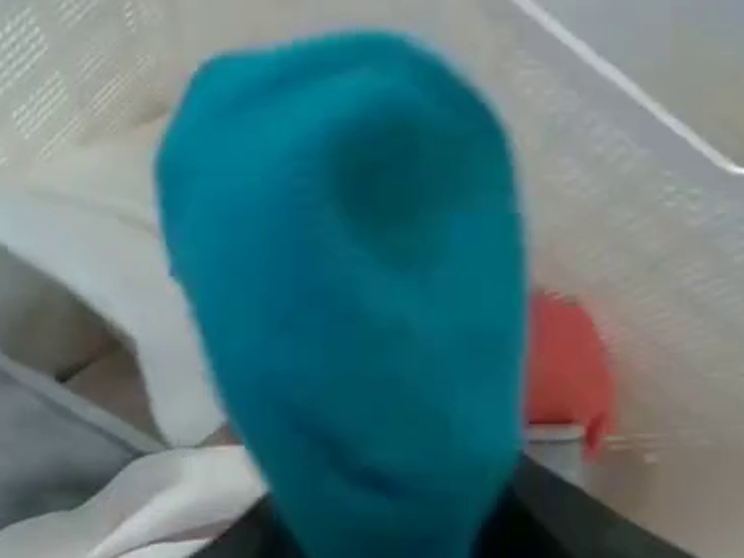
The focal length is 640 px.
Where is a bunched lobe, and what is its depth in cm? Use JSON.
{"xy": [346, 330], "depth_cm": 6.6}
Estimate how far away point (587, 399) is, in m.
0.228
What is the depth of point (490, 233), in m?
0.075
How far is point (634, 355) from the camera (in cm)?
22.7
